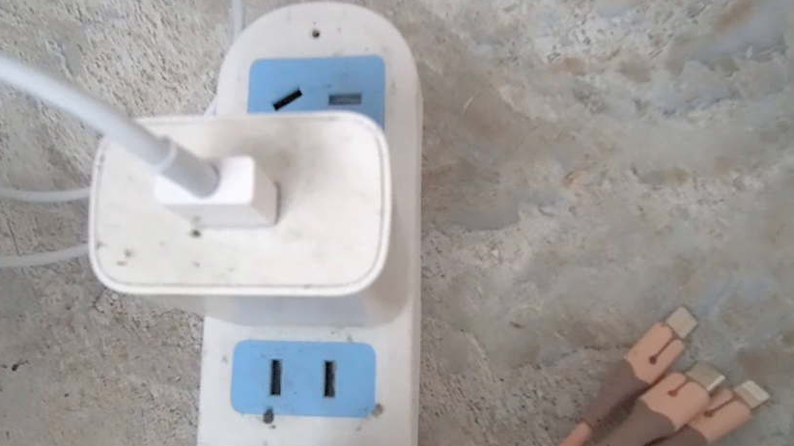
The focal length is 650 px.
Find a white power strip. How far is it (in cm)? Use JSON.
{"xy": [306, 399], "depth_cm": 15.2}
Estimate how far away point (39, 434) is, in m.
0.189
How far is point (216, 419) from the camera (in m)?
0.154
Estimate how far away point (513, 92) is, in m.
0.185
